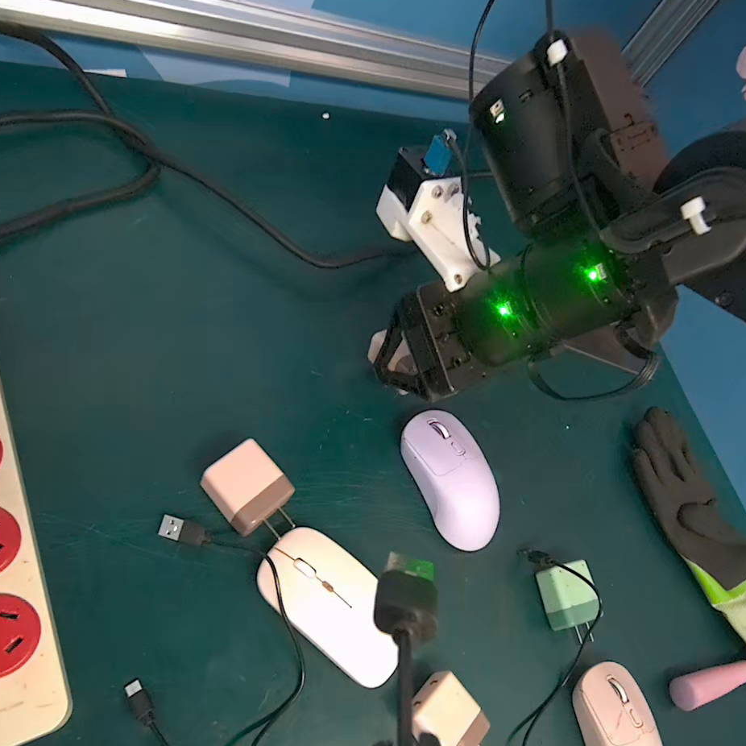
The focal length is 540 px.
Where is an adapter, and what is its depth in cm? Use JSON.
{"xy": [249, 490], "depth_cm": 33.7}
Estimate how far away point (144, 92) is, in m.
0.430
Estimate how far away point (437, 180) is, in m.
0.317
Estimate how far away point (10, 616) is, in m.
0.260
